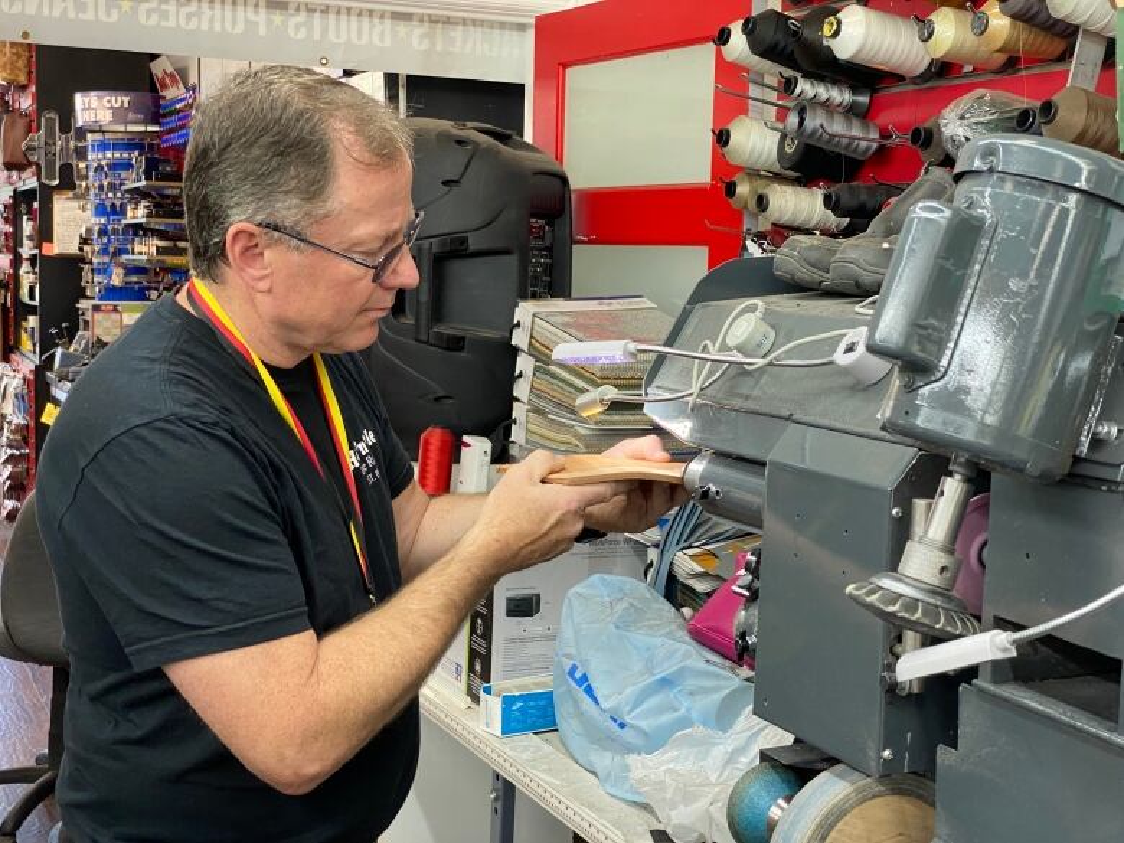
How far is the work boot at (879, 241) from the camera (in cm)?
150.7
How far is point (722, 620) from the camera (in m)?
2.062
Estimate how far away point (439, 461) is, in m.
2.605
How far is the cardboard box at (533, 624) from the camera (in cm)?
229.7
